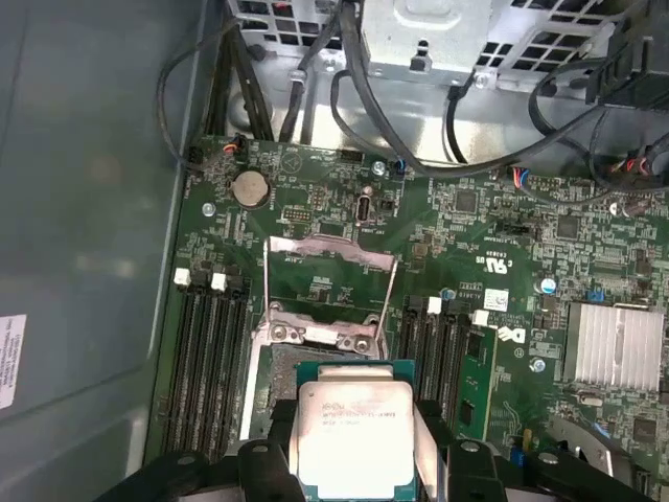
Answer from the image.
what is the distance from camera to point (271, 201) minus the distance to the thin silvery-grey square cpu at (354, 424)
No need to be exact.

By about 8 cm.

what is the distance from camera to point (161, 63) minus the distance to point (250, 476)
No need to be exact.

By about 11 cm.

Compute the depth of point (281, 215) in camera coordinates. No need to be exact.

I'd estimate 24 cm.

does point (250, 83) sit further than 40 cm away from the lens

no

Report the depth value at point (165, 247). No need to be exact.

Looks like 23 cm.

